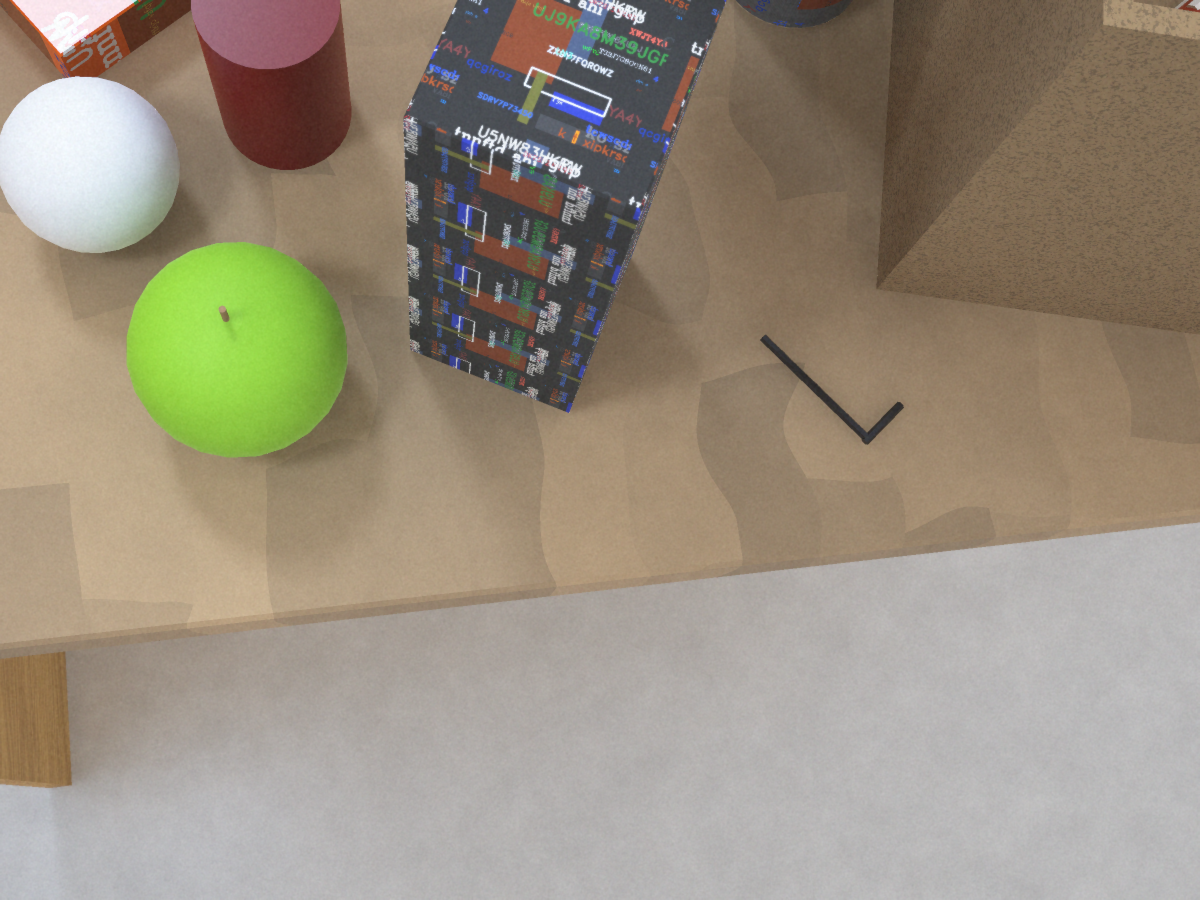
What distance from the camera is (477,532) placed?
59.1cm

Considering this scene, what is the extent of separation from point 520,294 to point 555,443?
4.58 inches

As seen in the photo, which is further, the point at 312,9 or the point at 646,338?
the point at 646,338

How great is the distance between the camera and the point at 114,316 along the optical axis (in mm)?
595

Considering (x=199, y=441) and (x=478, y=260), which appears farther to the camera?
(x=199, y=441)

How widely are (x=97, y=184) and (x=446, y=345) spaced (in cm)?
14.1

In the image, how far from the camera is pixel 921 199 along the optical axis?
1.918 ft

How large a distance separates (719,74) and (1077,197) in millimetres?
184

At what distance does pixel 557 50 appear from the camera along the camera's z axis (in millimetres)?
413

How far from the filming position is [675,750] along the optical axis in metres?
1.48

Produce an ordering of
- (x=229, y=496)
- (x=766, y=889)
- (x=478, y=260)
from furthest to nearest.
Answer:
(x=766, y=889)
(x=229, y=496)
(x=478, y=260)

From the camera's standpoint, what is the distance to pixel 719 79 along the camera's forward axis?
65.1cm

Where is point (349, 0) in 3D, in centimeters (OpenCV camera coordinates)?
(-10.8, -19.3, 63.9)

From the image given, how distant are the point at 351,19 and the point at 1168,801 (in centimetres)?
124.4

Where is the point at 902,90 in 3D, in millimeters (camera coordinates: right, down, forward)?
(129, -153, 635)

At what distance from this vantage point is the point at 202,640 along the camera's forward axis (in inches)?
57.04

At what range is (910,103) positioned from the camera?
0.62 metres
